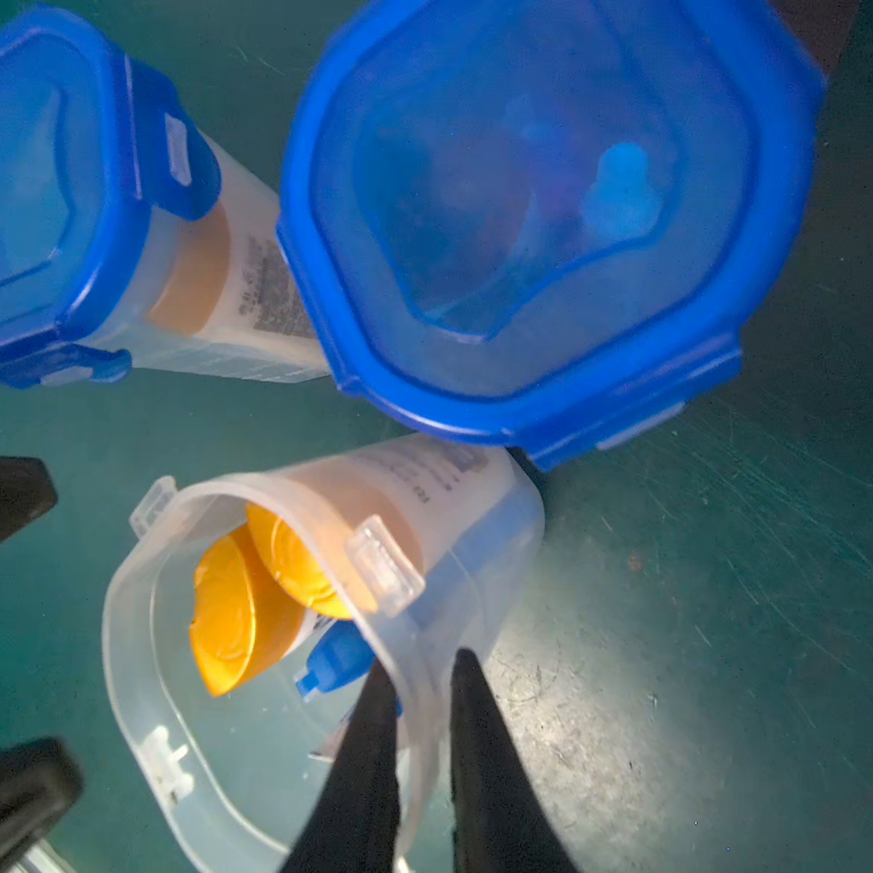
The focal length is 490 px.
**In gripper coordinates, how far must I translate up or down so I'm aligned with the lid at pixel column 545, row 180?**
up: 8.3 cm

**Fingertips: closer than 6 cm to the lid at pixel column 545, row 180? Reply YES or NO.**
NO

